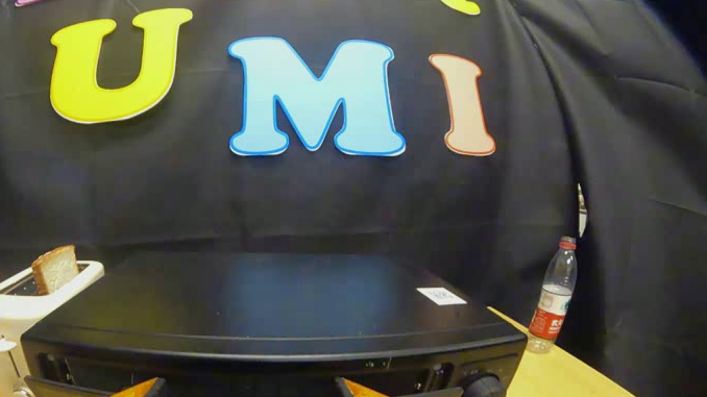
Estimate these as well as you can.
What is the distance between the camera and the toaster oven at (273, 325)?
0.17 m
Which is nearer to us in this shot, the spot at (410, 302) or the spot at (526, 189)?
The spot at (410, 302)
What's the camera depth reading for the spot at (219, 237)?
0.58 m
